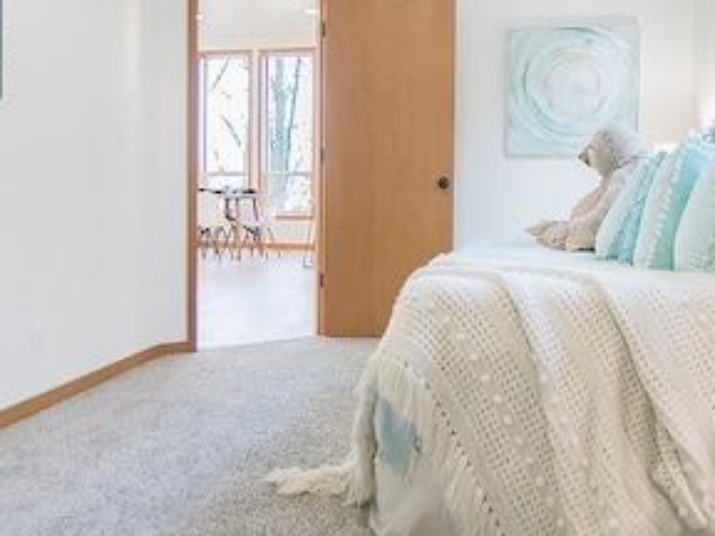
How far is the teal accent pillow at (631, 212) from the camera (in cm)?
242.4
